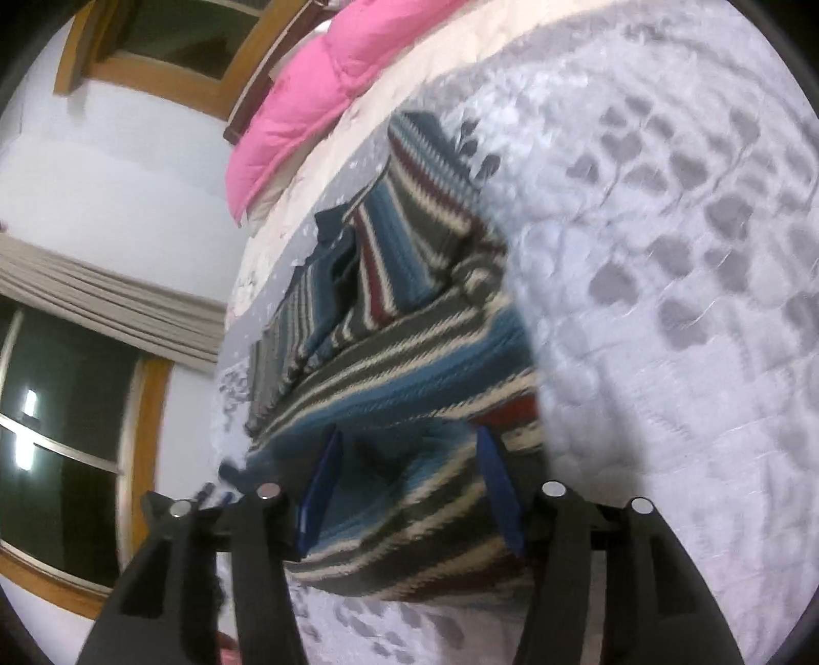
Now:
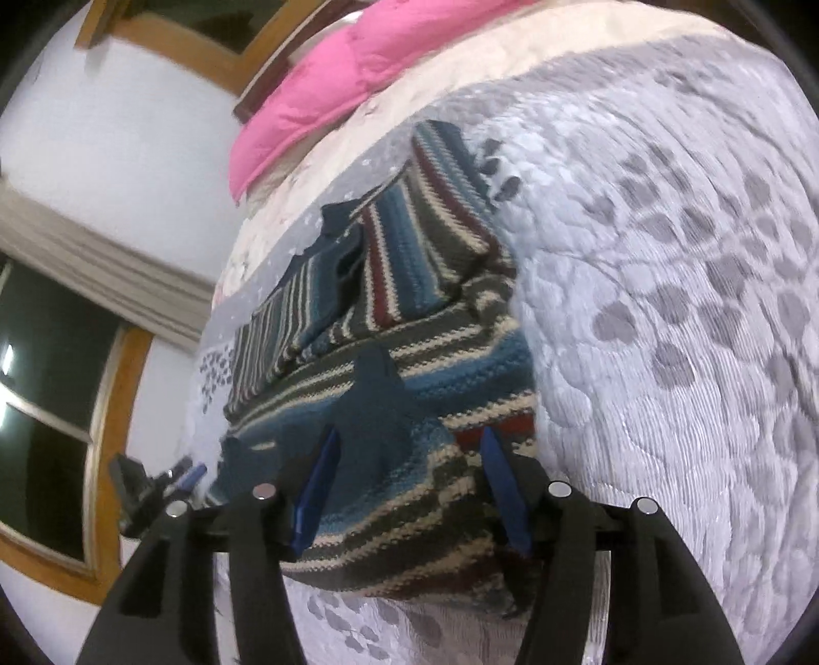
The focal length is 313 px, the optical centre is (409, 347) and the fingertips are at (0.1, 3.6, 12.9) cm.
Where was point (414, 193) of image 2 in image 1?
[397, 186]
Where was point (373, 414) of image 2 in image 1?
[377, 414]
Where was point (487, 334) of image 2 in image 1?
[480, 316]
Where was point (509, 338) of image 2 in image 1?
[501, 317]
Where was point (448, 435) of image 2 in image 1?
[451, 427]
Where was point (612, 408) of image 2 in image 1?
[620, 378]
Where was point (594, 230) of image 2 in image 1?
[579, 193]
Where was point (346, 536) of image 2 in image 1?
[362, 539]
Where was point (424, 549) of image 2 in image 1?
[436, 549]
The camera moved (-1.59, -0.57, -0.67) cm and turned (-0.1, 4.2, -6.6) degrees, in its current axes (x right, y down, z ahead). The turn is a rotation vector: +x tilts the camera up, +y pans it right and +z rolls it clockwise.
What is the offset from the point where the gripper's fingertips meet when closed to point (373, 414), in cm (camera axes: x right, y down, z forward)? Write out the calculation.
Match in image 1: (377, 414)
Lens distortion: small
Corrected for the turn = (377, 414) rotated by (0.1, -4.2, 6.6) degrees = (346, 409)
Shift in x = 346 - 373 = -27 px
Pixels from centre = 346 - 409 = -63 px
Depth = (focal length × move right - pixels from centre × move ahead) / shift = (313 × (-1.59) - (-63) × (-0.67)) / (-27) = (-497.67 - 42.21) / (-27) = -539.88 / (-27) = 20.0 cm
Right of the camera = (x - centre x) × depth / focal length = (373 - 409) × 20.0 / 313 = -2.3 cm
Down from the camera = (y - centre y) × depth / focal length = (414 - 347) × 20.0 / 313 = 4.3 cm
Offset = (right, down, depth) - fingertips = (-2.3, 4.3, 20.0) - (0.1, 3.6, 12.9) = (-2.4, 0.7, 7.1) cm
Would closing now pinch that exact spot? no
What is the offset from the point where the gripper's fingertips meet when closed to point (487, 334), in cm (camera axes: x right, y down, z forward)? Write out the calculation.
Match in image 1: (480, 316)
Lens distortion: small
Corrected for the turn = (480, 316) rotated by (0.1, -4.2, 6.6) degrees = (459, 323)
Shift in x = 459 - 487 = -28 px
Pixels from centre = 459 - 409 = 50 px
Depth = (focal length × move right - pixels from centre × move ahead) / shift = (313 × (-1.59) - 50 × (-0.67)) / (-28) = (-497.67 - (-33.5)) / (-28) = -464.17 / (-28) = 16.6 cm
Right of the camera = (x - centre x) × depth / focal length = (487 - 409) × 16.6 / 313 = 4.1 cm
Down from the camera = (y - centre y) × depth / focal length = (334 - 347) × 16.6 / 313 = -0.7 cm
Offset = (right, down, depth) - fingertips = (4.1, -0.7, 16.6) - (0.1, 3.6, 12.9) = (4.0, -4.3, 3.7) cm
Would closing now pinch that exact spot? no
